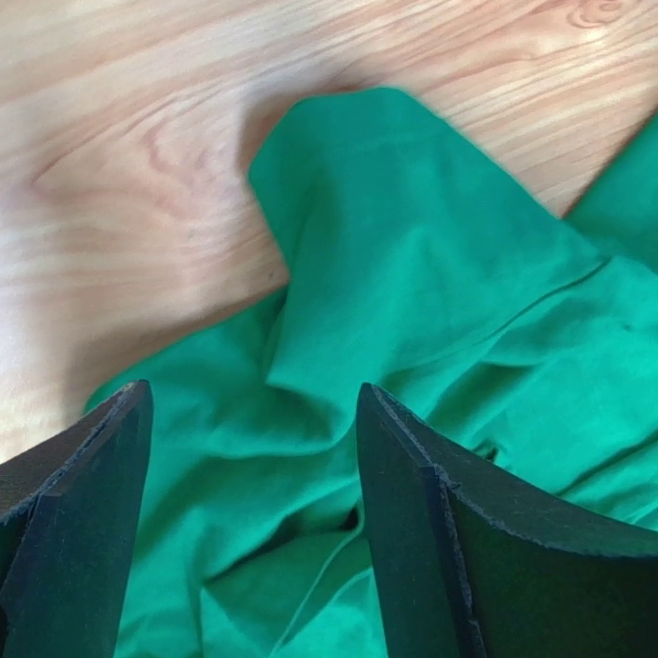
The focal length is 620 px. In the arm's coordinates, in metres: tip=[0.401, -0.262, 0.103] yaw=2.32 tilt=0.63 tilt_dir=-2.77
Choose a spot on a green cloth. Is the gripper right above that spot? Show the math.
Green cloth: at (618, 342)
Going straight down, the gripper lands at: (193, 303)
Error right in the image: about 0.202 m
Error up in the image: about -0.031 m
Image right, in the arm's axes = (cos(yaw), sin(yaw)) = (cos(2.32), sin(2.32)) = (-0.681, 0.732)
Image up, in the arm's axes = (-sin(yaw), cos(yaw)) = (-0.732, -0.681)
Move = error right * image right + error up * image up = 0.202 * (-0.681, 0.732) + (-0.031) * (-0.732, -0.681) = (-0.115, 0.169) m
New position = tip + move = (0.401, -0.262) + (-0.115, 0.169) = (0.286, -0.093) m
Distance to move = sqrt((-0.115)^2 + 0.169^2) = 0.204 m
Lined up (within 0.02 m)? 0.204 >= 0.02, so no
